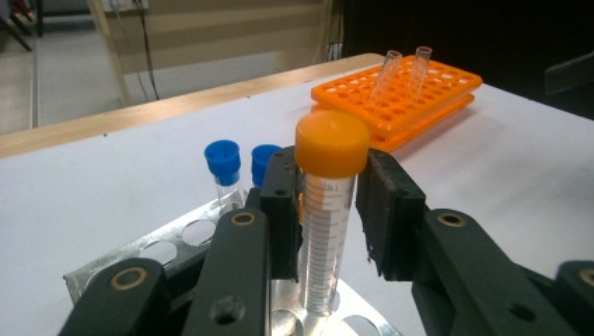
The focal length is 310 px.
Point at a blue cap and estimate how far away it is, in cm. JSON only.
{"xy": [222, 151], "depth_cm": 14.3}
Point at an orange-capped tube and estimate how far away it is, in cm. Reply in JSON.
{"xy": [341, 144], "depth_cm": 8.7}
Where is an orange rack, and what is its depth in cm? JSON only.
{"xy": [401, 115], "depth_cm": 34.2}
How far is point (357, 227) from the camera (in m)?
0.272
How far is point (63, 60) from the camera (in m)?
2.448
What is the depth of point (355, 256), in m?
0.247
